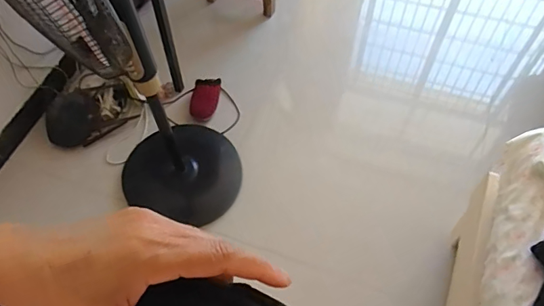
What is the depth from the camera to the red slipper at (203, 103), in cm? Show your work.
Opposite edges: (210, 79), (199, 122)
Actual size across the view: about 17.2 cm
Size in pixels = sqrt((210 - 199)^2 + (122 - 79)^2) = 44 px
Focal length: about 450 px
Distance from the camera = focal length * actual size / size in pixels = 450 * 17.2 / 44 = 175.9 cm
